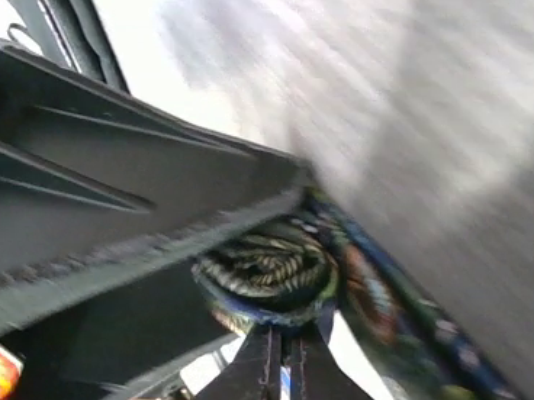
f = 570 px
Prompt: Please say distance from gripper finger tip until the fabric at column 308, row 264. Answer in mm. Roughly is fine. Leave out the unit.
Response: 25

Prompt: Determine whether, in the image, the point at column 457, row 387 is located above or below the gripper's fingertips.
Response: below

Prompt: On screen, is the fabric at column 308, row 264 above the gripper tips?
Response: yes

